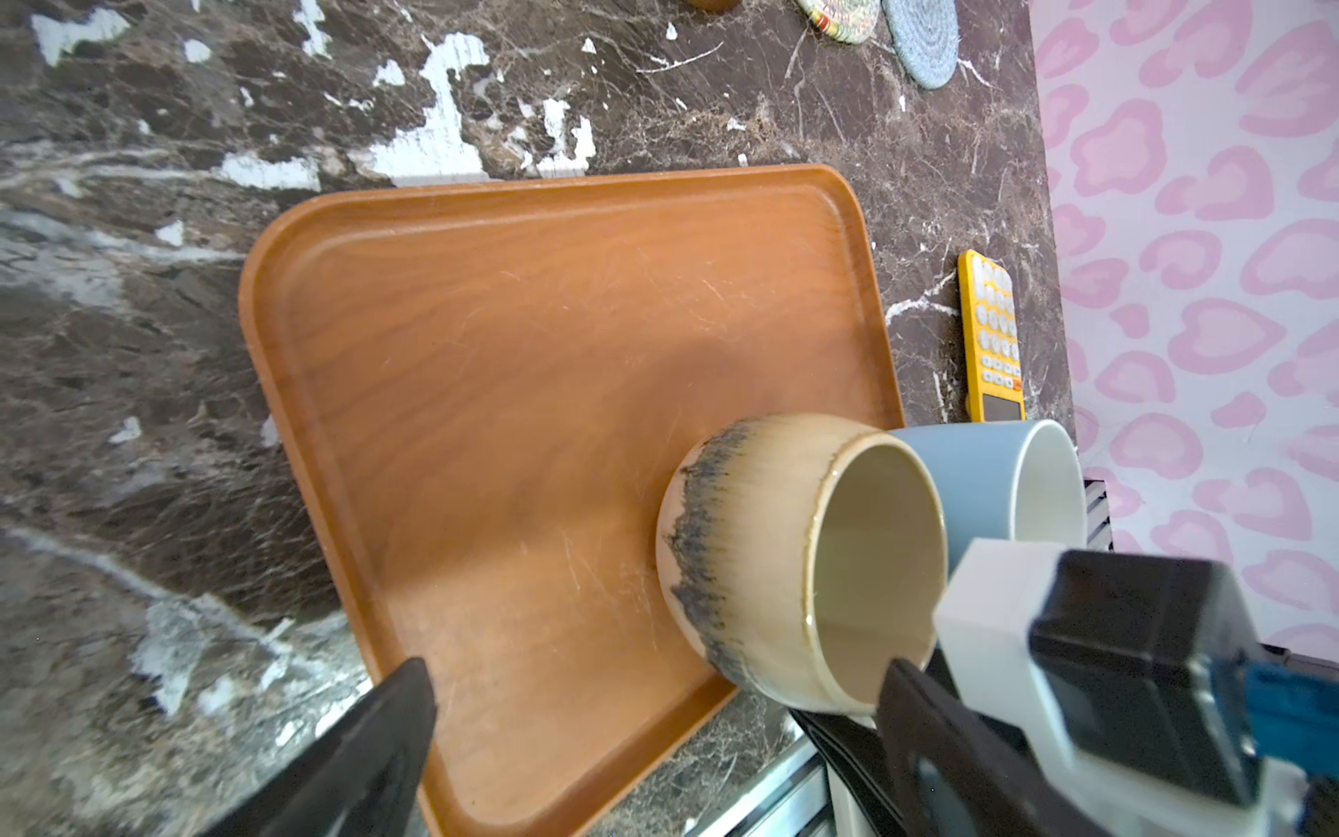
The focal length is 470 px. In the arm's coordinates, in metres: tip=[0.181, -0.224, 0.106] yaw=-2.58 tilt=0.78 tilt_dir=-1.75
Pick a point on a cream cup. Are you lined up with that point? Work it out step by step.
Cream cup: at (754, 552)
Where the gripper would land if lowered vertically: (503, 585)
Error right in the picture ≈ 0.057 m
Error up in the picture ≈ 0.015 m
Picture right, in the arm's axes = (cos(yaw), sin(yaw)) = (cos(-2.58), sin(-2.58)) = (-0.846, -0.533)
Picture up, in the arm's axes = (-sin(yaw), cos(yaw)) = (0.533, -0.846)
Move = error right × picture right + error up × picture up = 0.057 × (-0.846, -0.533) + 0.015 × (0.533, -0.846) = (-0.040, -0.043) m
Target = tip + move = (0.181, -0.224) + (-0.040, -0.043) = (0.141, -0.267) m
Length of the move = √((-0.040)² + (-0.043)²) = 0.059 m
Lined up (within 0.02 m)? 0.059 ≥ 0.02, so no
